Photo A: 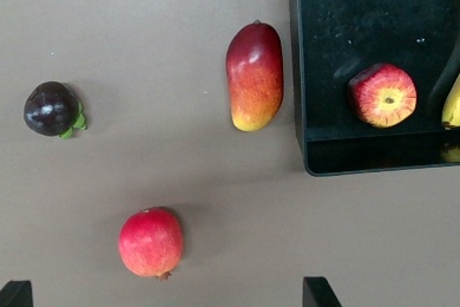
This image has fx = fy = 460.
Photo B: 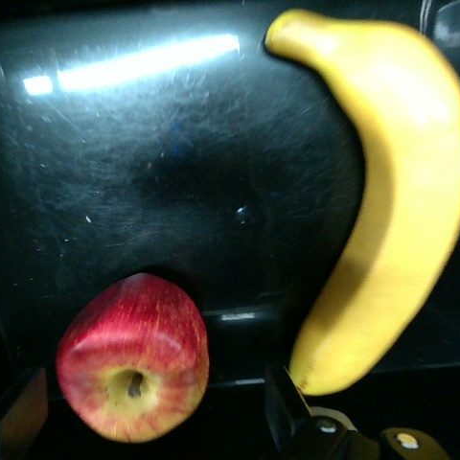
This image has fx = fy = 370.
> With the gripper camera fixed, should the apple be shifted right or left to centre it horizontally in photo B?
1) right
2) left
1)
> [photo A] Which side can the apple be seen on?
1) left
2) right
2)
